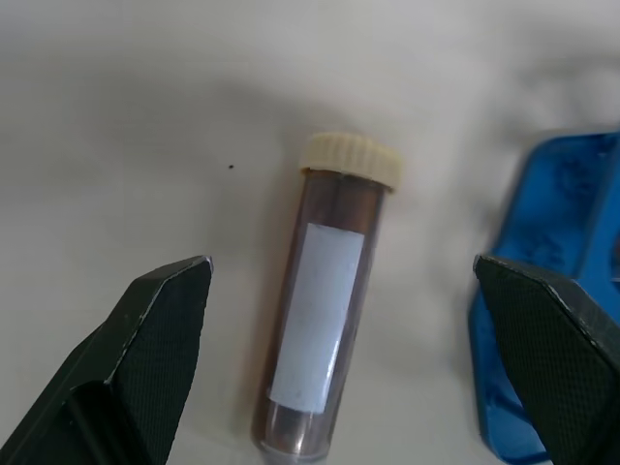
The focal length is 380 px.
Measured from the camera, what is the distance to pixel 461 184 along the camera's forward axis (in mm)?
163

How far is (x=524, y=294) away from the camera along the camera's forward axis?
0.078 meters

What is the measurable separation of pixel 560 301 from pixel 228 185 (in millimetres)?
110

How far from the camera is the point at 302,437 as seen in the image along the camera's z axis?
12.8 centimetres

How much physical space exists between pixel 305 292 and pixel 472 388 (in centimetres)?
9.2

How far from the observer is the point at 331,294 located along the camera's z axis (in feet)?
0.418

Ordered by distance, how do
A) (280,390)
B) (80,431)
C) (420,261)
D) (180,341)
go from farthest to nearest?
(420,261), (280,390), (180,341), (80,431)

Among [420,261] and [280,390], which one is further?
[420,261]

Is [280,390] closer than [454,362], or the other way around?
[280,390]

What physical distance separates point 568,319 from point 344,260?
0.071m

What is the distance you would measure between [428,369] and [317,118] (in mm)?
112

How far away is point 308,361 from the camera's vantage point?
127 millimetres

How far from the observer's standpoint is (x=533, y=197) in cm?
15.9

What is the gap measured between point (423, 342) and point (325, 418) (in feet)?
0.173

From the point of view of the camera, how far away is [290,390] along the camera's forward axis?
0.128 metres

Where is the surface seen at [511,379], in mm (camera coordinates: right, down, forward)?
(45, 32, 84)

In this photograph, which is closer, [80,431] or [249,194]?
[80,431]

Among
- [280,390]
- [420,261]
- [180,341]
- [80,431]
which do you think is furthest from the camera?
[420,261]

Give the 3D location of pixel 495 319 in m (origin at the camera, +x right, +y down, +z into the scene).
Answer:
(0.044, 0.020, 0.091)

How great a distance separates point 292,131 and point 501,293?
0.095 metres

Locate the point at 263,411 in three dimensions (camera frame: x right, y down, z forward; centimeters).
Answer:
(-1.6, 6.2, 13.4)

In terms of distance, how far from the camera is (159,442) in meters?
0.067

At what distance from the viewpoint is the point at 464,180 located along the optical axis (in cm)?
16.3
